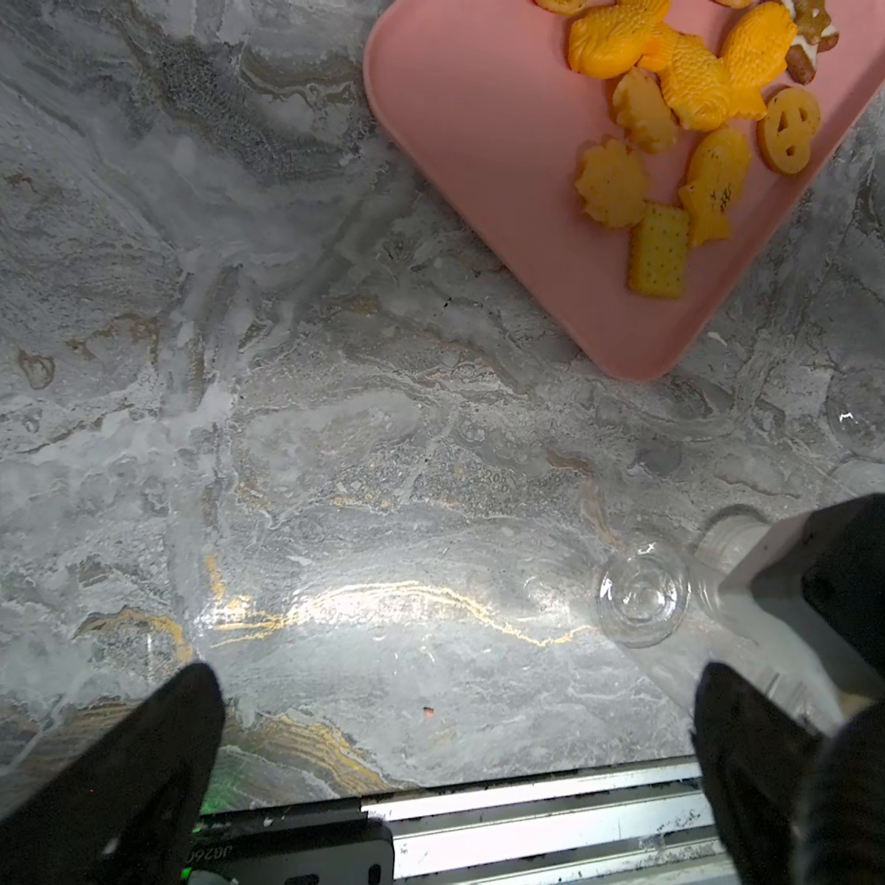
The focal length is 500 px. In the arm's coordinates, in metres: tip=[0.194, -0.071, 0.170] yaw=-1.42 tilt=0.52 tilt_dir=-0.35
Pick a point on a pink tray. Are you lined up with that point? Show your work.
Pink tray: at (479, 99)
Spot straight below the gripper: (376, 521)
Gap right in the image ≈ 0.053 m
Gap up in the image ≈ 0.200 m
Image right, in the arm's axes = (cos(yaw), sin(yaw)) = (cos(-1.42), sin(-1.42)) = (0.150, -0.989)
Image up, in the arm's axes = (-sin(yaw), cos(yaw)) = (0.989, 0.150)
Move = gap right · image right + gap up · image up = 0.053 · (0.150, -0.989) + 0.200 · (0.989, 0.150) = (0.206, -0.022) m
Target = tip + move = (0.194, -0.071) + (0.206, -0.022) = (0.400, -0.093) m
Distance to move = √(0.206² + (-0.022)²) = 0.207 m
Lined up (within 0.02 m)? 0.207 ≥ 0.02, so no
